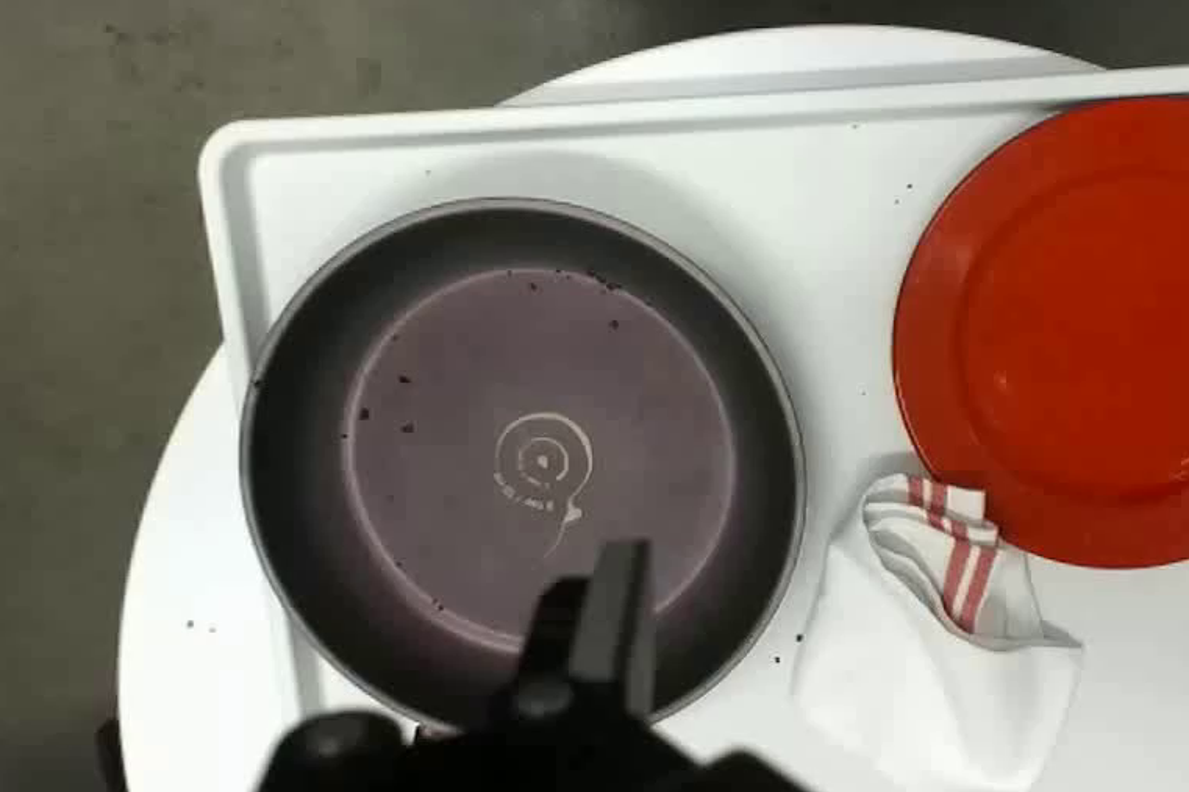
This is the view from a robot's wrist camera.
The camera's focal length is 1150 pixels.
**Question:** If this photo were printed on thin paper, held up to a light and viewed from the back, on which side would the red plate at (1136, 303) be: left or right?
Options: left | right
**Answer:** left

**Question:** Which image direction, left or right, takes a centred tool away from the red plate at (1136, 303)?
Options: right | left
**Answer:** left

